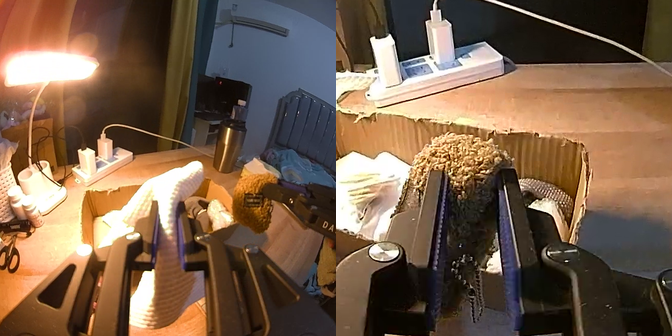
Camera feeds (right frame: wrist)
the wooden desk @ x=658, y=189 depth: 335 millimetres
the surface at x=536, y=310 depth: 77 millimetres
the surface at x=476, y=176 depth: 121 millimetres
the surface at x=633, y=270 depth: 275 millimetres
the surface at x=572, y=195 depth: 316 millimetres
